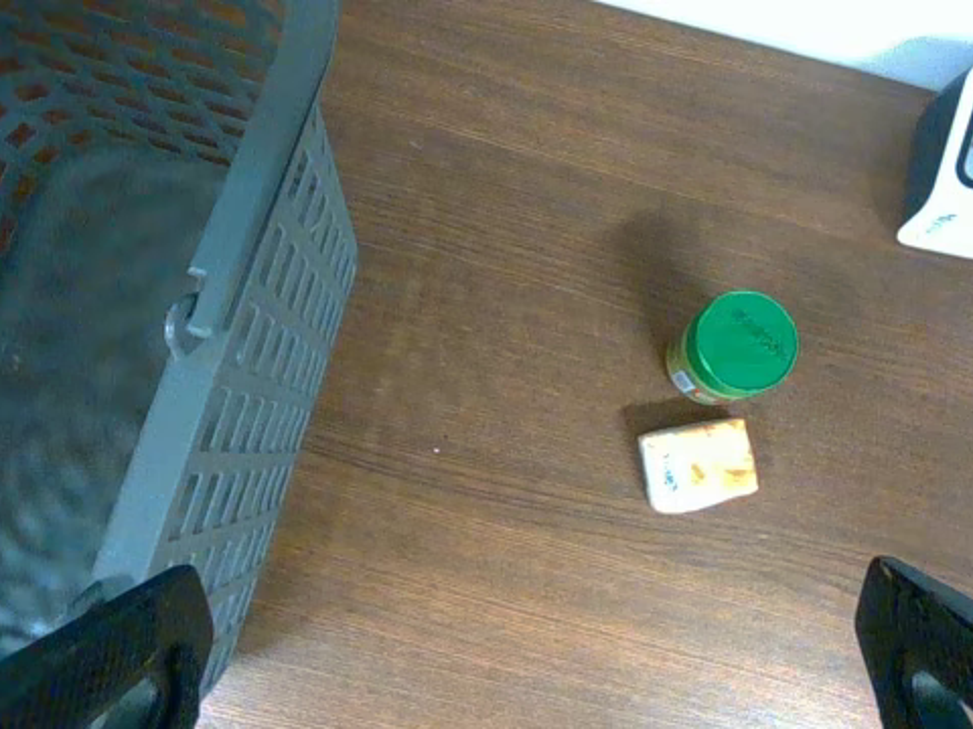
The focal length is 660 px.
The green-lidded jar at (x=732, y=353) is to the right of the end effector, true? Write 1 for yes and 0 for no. 1
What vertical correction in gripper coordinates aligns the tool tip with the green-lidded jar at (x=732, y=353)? You'd move 4.1 inches down.
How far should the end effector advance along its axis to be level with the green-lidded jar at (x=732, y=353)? Still 12.2 inches.
